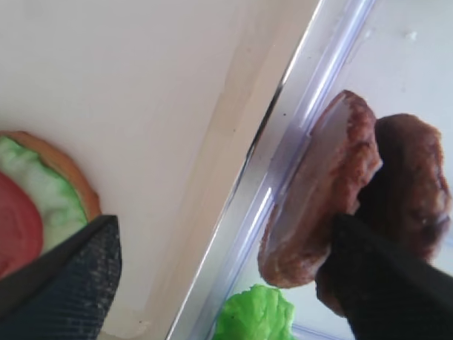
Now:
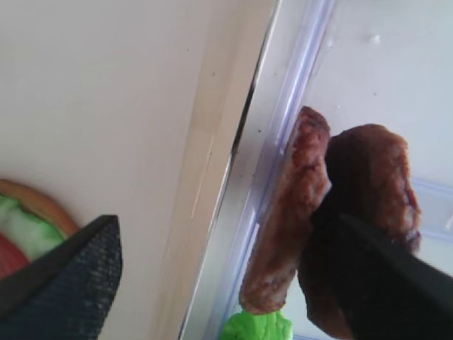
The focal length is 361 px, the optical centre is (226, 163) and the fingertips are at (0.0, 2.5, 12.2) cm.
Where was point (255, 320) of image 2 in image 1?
[254, 302]
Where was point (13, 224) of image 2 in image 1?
[30, 176]
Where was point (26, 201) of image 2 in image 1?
[45, 155]
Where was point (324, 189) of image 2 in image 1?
[375, 166]
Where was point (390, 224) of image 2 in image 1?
[423, 205]
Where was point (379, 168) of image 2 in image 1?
[413, 154]
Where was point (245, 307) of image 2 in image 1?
[273, 279]
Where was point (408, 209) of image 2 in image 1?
[441, 194]
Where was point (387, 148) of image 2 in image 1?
[421, 137]
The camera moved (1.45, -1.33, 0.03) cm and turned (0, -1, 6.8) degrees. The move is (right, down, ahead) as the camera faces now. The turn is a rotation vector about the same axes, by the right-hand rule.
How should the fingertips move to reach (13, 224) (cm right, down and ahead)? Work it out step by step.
In image 1: (30, 176)
Lens distortion: small
Corrected for the turn = (30, 176) rotated by (0, 1, -6.8) degrees = (41, 198)
Parallax in x = 41 - 13 = 28 px
Pixels from centre = 41 - 226 = -185 px
Depth = (focal length · move right - pixels from centre · move ahead) / parallax = (361 · 1.45 - (-185) · 0.03) / 28 = (523.45 - (-5.55)) / 28 = 529 / 28 = 18.9 cm
Right of the camera ≈ -11.0 cm
Down from the camera ≈ 3.1 cm
From the fingertips = (right, down, depth) - fingertips = (-11.0, 3.1, 18.9) - (0.0, 2.5, 12.2) = (-11.0, 0.6, 6.7) cm
Between the fingers? no
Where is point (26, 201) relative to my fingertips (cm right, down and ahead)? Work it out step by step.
In image 1: (45, 155)
Lens distortion: small
Corrected for the turn = (45, 155) rotated by (0, 1, -6.8) degrees = (53, 176)
Parallax in x = 53 - 26 = 27 px
Pixels from centre = 53 - 226 = -173 px
Depth = (focal length · move right - pixels from centre · move ahead) / parallax = (361 · 1.45 - (-173) · 0.03) / 27 = (523.45 - (-5.19)) / 27 = 528.64 / 27 = 19.6 cm
Right of the camera = (x - centre x) · depth / focal length = (26 - 226) · 19.6 / 361 = -10.9 cm
Down from the camera = (y - centre y) · depth / focal length = (201 - 163) · 19.6 / 361 = 2.1 cm
From the fingertips = (right, down, depth) - fingertips = (-10.9, 2.1, 19.6) - (0.0, 2.5, 12.2) = (-10.9, -0.4, 7.4) cm
Between the fingers? no
